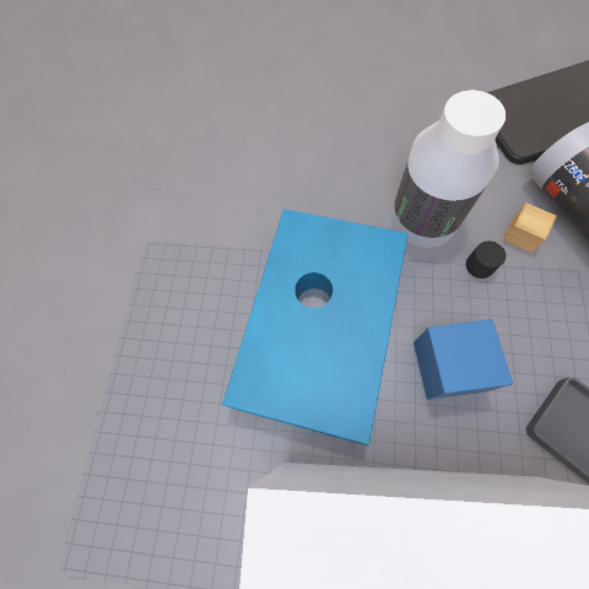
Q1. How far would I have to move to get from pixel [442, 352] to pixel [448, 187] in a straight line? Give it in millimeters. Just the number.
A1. 93

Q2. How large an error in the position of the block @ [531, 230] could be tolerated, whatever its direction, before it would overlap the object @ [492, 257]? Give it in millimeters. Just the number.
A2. 18

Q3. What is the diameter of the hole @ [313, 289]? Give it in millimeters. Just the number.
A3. 24

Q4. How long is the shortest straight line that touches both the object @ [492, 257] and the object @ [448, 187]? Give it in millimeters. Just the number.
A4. 18

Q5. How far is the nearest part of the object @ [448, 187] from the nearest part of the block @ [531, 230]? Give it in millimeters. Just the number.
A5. 32

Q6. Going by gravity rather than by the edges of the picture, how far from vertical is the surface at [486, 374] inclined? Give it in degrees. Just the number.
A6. 90

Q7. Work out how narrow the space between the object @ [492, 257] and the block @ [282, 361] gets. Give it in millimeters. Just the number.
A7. 46

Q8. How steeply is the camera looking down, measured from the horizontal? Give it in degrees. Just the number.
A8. 69

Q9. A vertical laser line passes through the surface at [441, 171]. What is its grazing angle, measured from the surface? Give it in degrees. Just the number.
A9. 31

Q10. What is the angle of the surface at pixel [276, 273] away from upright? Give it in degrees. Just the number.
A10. 90

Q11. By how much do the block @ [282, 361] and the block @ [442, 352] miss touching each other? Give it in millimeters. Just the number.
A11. 19

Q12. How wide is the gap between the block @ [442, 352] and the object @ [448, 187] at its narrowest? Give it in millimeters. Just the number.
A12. 67

